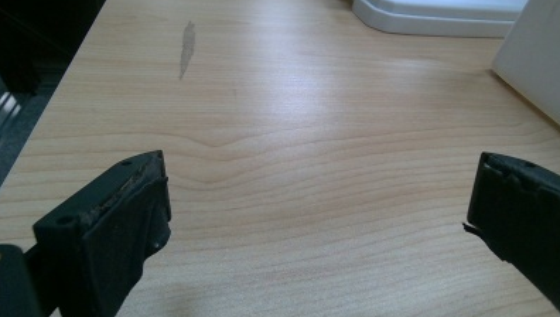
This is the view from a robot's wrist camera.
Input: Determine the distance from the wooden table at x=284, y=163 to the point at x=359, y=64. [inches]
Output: 5.7 in
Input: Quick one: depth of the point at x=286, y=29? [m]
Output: 0.304 m
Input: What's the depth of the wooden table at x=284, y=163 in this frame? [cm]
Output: 17.6 cm
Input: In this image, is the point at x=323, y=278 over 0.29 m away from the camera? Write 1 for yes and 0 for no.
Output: 0
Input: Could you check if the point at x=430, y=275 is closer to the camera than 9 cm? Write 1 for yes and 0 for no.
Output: 0
